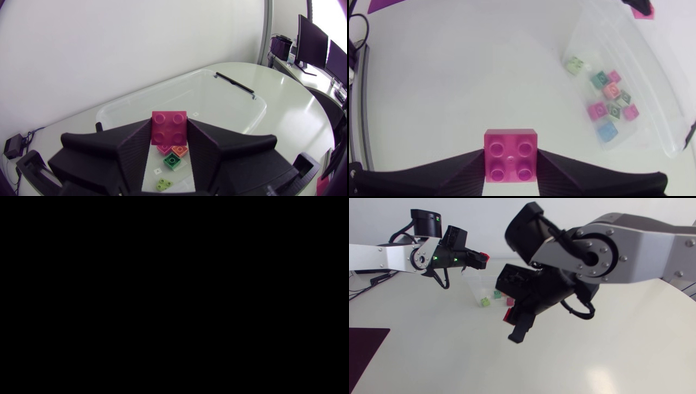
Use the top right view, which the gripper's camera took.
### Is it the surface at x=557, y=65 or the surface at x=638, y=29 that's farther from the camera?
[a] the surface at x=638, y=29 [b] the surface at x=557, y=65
[a]

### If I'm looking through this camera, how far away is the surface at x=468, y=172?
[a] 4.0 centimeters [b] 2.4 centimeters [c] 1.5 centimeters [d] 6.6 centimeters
[d]

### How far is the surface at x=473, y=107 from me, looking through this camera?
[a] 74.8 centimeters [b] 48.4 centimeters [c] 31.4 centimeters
[c]

